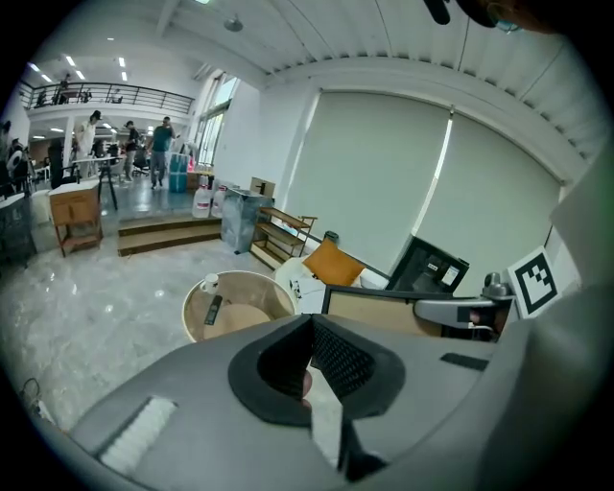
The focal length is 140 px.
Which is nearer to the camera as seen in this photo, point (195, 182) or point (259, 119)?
point (259, 119)

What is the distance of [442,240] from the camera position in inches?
47.66

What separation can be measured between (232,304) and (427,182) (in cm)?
212.3

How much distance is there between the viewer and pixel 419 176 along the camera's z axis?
124.1 centimetres

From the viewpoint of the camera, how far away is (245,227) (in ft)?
5.858

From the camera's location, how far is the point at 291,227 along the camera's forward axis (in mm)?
2250

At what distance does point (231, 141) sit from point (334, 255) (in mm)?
3120

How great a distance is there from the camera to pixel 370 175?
1.515 meters

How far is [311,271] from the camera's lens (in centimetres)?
154.1

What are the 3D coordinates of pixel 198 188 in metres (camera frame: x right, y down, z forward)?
(-2.909, -1.467, 3.097)

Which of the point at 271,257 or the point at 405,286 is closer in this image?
the point at 405,286

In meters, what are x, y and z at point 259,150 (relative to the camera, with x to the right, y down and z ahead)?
(-0.826, -1.555, 2.067)

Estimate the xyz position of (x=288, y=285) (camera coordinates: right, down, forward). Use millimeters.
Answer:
(-203, 385, 1330)

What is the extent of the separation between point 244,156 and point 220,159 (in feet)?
3.429

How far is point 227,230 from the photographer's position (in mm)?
1892

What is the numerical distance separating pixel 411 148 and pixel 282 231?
1844 millimetres

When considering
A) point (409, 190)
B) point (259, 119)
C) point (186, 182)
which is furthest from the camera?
point (186, 182)

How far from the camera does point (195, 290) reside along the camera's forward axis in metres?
0.670

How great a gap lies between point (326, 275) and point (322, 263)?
0.140 meters

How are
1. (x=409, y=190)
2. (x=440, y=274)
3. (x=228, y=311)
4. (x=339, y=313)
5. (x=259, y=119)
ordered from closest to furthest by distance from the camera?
(x=339, y=313) < (x=440, y=274) < (x=228, y=311) < (x=409, y=190) < (x=259, y=119)

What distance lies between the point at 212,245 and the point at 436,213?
9.140 feet

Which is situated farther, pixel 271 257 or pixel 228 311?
pixel 271 257

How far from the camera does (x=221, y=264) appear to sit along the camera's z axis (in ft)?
5.165
